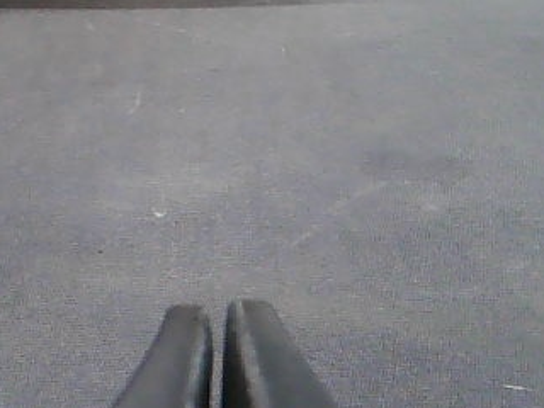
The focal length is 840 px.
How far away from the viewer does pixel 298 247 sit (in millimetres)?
449

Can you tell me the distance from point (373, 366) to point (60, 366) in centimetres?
13.8

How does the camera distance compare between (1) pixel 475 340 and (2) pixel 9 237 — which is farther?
(2) pixel 9 237

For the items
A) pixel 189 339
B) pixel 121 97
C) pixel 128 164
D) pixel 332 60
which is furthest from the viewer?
pixel 332 60

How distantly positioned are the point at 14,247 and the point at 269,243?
0.447 ft

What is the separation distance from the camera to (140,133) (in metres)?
0.576

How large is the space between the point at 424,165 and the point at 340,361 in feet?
0.631

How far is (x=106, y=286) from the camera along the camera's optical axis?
41.6 centimetres

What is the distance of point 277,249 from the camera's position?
447 millimetres

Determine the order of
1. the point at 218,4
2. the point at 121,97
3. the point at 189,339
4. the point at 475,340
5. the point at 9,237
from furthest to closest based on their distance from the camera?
the point at 218,4, the point at 121,97, the point at 9,237, the point at 475,340, the point at 189,339

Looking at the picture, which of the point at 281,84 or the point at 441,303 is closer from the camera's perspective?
the point at 441,303

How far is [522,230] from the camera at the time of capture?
1.533 feet

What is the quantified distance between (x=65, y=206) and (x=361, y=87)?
270 millimetres

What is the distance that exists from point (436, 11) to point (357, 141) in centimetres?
33.5

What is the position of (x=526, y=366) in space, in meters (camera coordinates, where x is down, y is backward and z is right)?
(0.066, -0.357, 0.103)

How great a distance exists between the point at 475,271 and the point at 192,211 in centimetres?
16.4

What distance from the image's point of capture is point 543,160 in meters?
0.544

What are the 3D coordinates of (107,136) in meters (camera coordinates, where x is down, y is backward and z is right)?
(-0.046, -0.573, -0.113)

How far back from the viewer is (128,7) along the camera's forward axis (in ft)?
2.778

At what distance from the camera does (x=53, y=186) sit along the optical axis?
0.507 m

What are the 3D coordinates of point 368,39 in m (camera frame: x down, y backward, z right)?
(-0.149, -0.760, 0.087)

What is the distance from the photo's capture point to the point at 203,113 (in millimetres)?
611
